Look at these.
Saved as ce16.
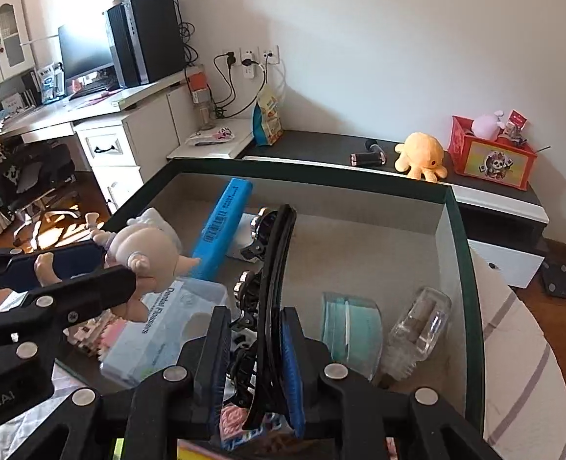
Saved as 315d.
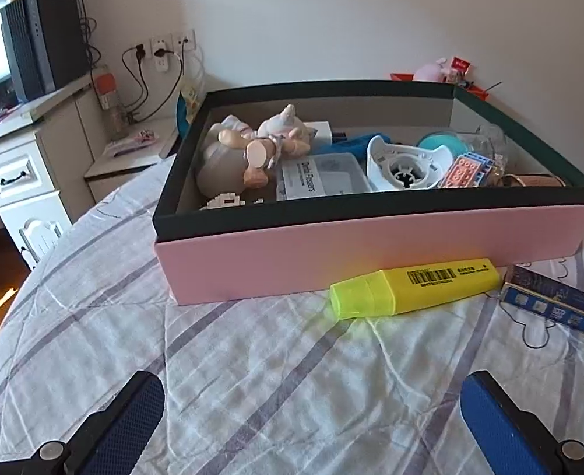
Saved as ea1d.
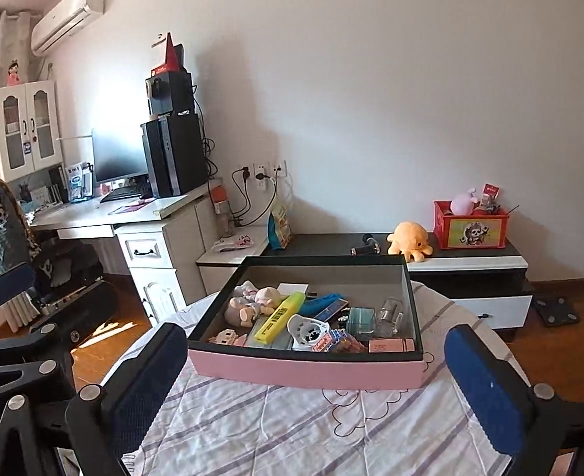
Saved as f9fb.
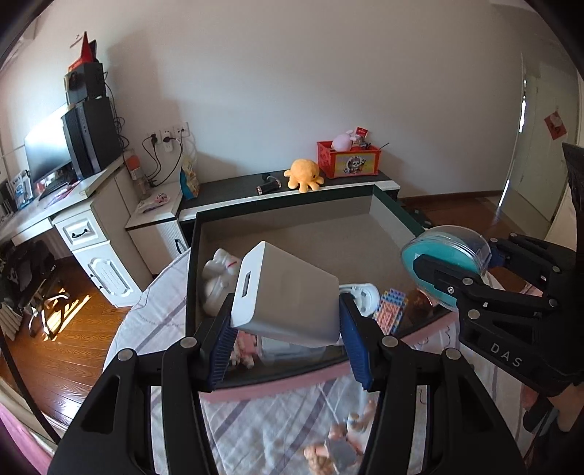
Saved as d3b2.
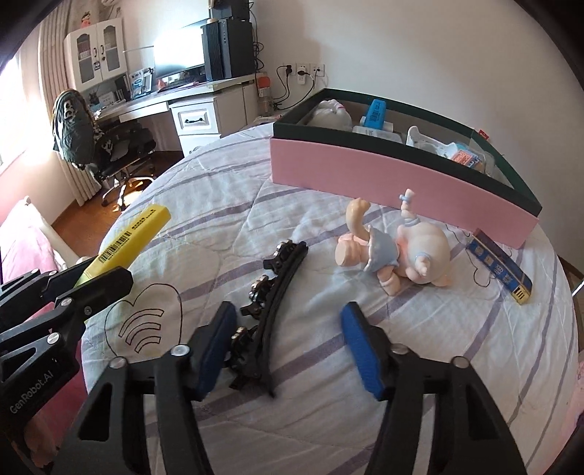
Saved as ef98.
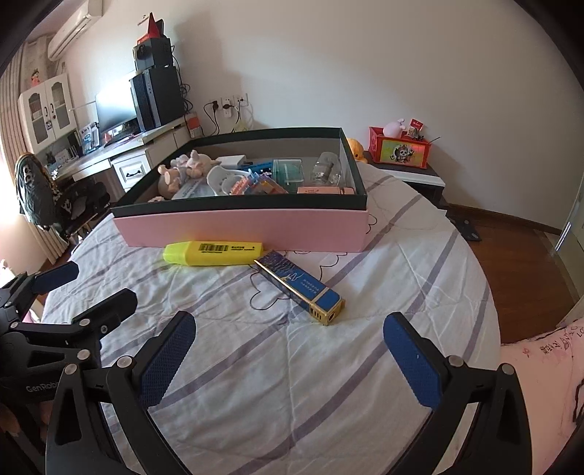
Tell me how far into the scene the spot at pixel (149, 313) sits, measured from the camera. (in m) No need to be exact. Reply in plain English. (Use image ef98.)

Seen from the camera, the spot at pixel (149, 313) lies at a depth of 0.17 m.

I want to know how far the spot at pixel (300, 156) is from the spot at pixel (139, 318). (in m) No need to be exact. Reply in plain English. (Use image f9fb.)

The estimated distance from the spot at pixel (139, 318) to the spot at pixel (300, 156) is 1.27 m.

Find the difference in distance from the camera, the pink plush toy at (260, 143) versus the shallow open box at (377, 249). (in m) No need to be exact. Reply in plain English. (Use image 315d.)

Behind the shallow open box at (377, 249), at a greater camera distance, sits the pink plush toy at (260, 143), by 0.03 m.

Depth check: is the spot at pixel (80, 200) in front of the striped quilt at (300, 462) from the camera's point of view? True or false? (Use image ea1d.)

false

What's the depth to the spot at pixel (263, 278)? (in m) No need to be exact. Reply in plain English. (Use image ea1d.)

By my estimate, the spot at pixel (263, 278) is 0.56 m from the camera.

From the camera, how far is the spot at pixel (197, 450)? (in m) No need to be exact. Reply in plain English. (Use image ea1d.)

By my estimate, the spot at pixel (197, 450) is 0.26 m from the camera.

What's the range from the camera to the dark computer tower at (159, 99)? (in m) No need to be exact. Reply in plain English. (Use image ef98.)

Along the camera's viewing axis, the dark computer tower at (159, 99) is 0.88 m out.

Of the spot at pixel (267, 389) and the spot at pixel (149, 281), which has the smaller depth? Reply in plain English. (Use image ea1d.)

From the camera's viewpoint, the closer of the spot at pixel (267, 389) and the spot at pixel (149, 281) is the spot at pixel (267, 389).

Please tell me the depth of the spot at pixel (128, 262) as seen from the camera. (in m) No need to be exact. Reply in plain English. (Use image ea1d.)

The range from the camera to the spot at pixel (128, 262) is 1.30 m.

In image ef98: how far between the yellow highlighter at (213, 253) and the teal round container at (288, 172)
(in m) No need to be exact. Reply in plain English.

A straight line from the yellow highlighter at (213, 253) to the teal round container at (288, 172) would be 0.11 m long.

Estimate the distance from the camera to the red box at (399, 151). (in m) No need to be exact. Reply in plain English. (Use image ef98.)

The red box at (399, 151) sits 1.02 m from the camera.

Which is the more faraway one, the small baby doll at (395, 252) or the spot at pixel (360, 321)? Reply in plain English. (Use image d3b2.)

Out of the small baby doll at (395, 252) and the spot at pixel (360, 321), the one further from the camera is the small baby doll at (395, 252).

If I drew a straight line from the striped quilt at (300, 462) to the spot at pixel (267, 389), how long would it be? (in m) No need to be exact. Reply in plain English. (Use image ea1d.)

The striped quilt at (300, 462) and the spot at pixel (267, 389) are 0.11 m apart.

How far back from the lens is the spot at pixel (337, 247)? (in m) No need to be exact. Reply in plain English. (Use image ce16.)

The spot at pixel (337, 247) has a depth from the camera of 0.26 m.

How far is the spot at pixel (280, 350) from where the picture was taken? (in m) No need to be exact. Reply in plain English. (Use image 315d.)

The scene depth at the spot at pixel (280, 350) is 0.17 m.

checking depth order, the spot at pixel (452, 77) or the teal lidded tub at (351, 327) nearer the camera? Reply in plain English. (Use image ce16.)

Of the two, the spot at pixel (452, 77) and the teal lidded tub at (351, 327), the one nearest the camera is the teal lidded tub at (351, 327).

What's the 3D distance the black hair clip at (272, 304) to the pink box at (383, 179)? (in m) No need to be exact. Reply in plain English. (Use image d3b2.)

distance from the black hair clip at (272, 304) to the pink box at (383, 179) is roughly 0.13 m

